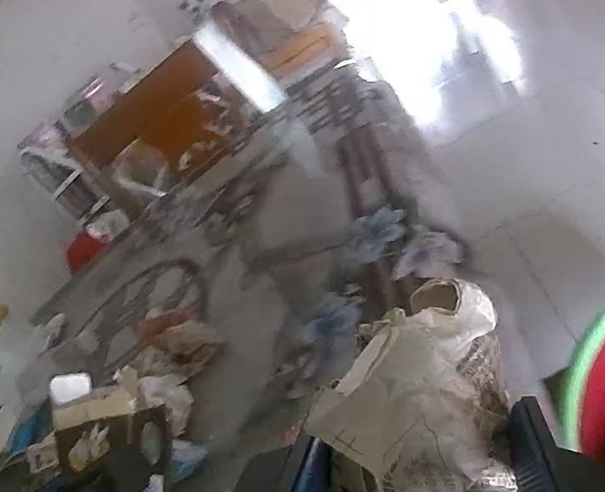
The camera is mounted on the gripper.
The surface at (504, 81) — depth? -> approx. 6.6 feet
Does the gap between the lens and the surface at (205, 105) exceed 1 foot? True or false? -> true
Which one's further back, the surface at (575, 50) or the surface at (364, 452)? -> the surface at (575, 50)
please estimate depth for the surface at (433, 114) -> approx. 7.1 feet
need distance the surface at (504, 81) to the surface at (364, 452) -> approx. 7.3 feet
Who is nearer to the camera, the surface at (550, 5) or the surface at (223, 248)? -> the surface at (223, 248)
